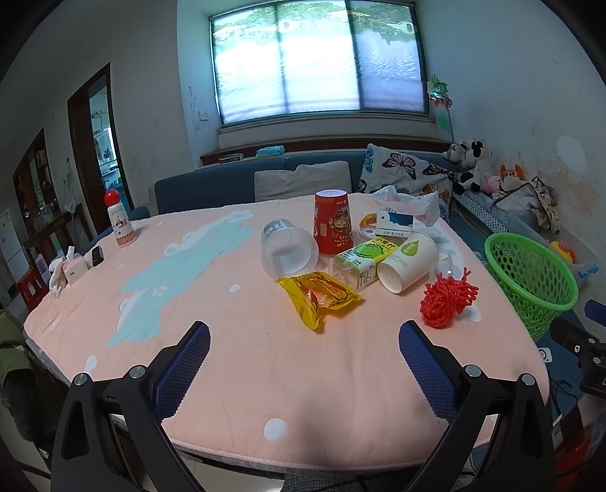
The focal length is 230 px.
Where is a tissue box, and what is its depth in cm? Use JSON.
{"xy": [394, 224], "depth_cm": 37.4}
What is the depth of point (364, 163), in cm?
129.4
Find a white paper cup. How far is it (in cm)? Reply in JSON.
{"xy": [413, 260], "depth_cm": 30.5}
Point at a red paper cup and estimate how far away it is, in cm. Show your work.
Pixel: (331, 214)
Opposite edges: (314, 223), (350, 220)
Apparent size = √((350 − 314)² + (223 − 220)²) = 36 px
Real size ≈ 6.5 cm
Distance from the camera = focal length × real size / apparent size = 230 × 6.5 / 36 = 41.5 cm
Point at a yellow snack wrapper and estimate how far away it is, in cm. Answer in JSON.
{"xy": [314, 291], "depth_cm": 30.1}
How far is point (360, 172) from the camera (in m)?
1.332
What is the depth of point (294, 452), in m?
0.159
